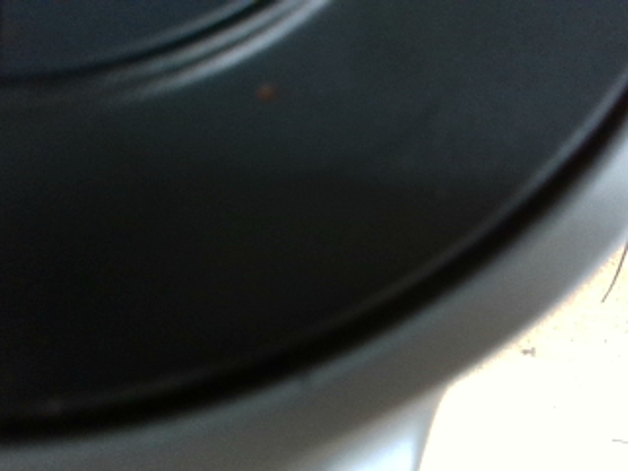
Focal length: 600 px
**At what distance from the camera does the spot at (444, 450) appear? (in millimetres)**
329 mm

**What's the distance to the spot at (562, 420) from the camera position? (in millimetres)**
334 mm

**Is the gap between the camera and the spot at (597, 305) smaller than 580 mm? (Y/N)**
Y

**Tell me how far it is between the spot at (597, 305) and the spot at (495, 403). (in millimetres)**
83 mm

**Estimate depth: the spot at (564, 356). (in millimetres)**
342 mm

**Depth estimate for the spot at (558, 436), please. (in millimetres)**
332 mm

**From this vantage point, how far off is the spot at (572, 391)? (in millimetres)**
338 mm

